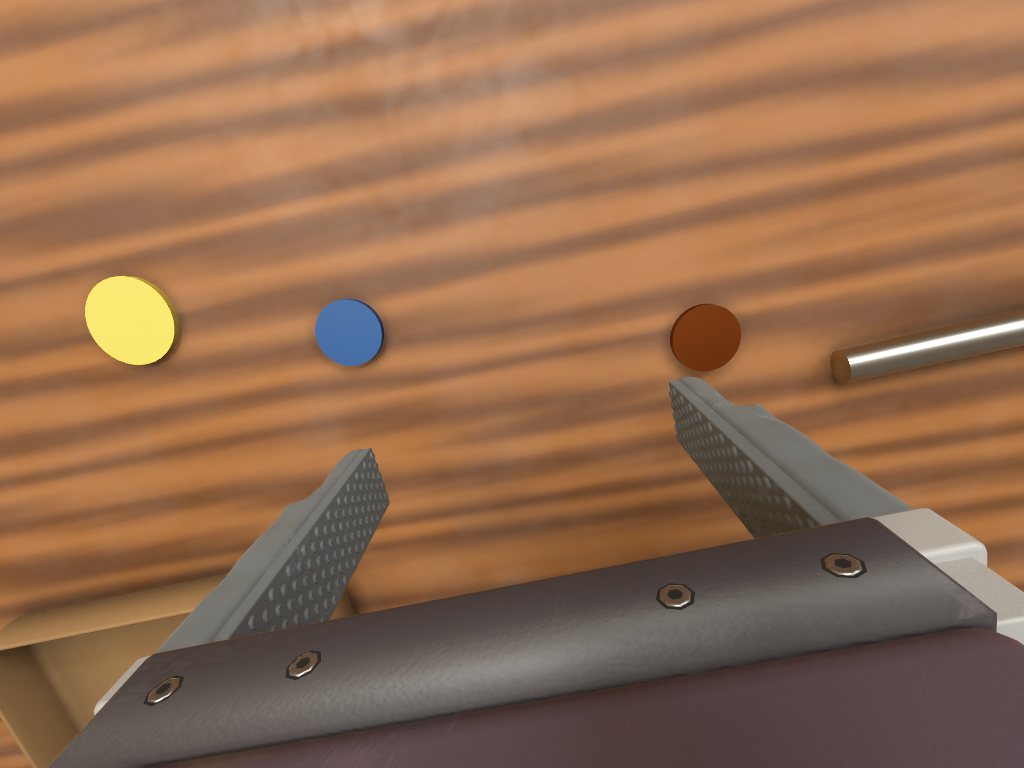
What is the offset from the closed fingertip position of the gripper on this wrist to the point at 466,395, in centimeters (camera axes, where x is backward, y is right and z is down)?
(-9.6, -3.0, -1.6)

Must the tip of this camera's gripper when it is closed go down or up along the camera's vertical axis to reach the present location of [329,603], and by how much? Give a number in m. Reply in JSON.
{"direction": "down", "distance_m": 0.036}

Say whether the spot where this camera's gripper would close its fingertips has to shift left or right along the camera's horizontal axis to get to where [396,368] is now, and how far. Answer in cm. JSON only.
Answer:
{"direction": "left", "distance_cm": 6.9}

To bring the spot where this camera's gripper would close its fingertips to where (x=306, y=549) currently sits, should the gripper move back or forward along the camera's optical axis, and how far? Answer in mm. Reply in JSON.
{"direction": "back", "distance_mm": 57}

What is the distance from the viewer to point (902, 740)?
4.1 centimetres

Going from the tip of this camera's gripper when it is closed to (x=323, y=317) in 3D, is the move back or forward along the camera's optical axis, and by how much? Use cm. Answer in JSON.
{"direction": "forward", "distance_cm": 8.1}

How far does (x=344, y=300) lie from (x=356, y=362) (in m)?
0.03

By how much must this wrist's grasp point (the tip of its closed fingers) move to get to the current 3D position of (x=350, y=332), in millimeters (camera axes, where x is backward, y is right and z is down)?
(-83, -91, -50)

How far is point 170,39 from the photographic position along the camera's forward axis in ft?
0.78

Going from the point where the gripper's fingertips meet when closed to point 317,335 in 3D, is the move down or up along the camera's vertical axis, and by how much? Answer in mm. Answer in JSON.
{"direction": "up", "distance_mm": 49}

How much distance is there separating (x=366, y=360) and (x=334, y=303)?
3.4 cm

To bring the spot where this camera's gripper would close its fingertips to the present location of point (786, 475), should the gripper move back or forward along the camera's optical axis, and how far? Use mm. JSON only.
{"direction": "back", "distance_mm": 81}

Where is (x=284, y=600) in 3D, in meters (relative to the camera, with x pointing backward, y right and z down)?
(-0.115, -0.053, 0.050)

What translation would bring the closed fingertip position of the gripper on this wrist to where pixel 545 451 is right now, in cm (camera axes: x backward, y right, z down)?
(-10.4, 1.5, 1.7)

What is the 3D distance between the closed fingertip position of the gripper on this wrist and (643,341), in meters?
0.12

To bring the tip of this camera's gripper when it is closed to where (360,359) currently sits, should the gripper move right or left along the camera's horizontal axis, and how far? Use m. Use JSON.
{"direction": "left", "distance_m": 0.087}

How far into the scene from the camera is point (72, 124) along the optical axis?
247 mm

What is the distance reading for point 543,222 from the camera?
25.5 cm

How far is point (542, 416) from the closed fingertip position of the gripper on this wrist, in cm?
10.0

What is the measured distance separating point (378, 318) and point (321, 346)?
0.04 m
